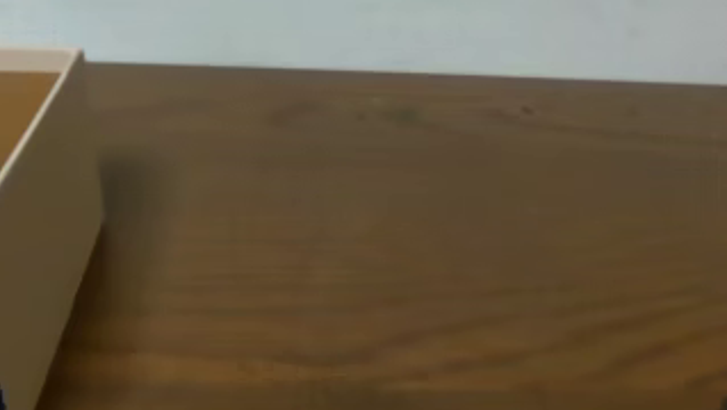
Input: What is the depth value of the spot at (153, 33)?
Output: 605 millimetres
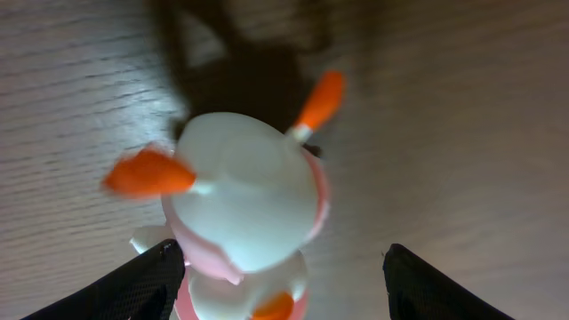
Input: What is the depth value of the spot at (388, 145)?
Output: 132 millimetres
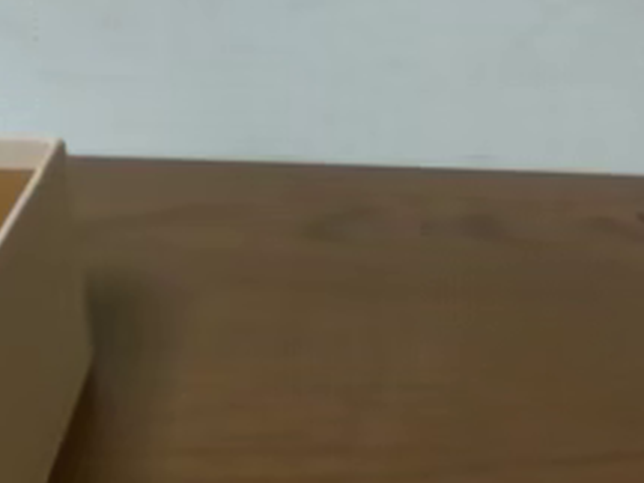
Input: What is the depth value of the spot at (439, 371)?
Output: 425 millimetres
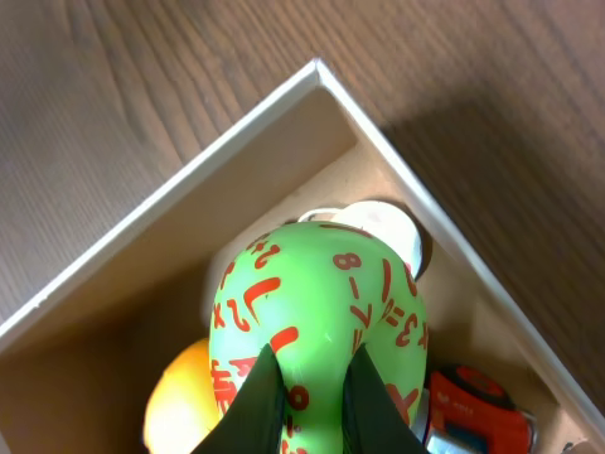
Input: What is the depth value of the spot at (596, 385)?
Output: 189 millimetres
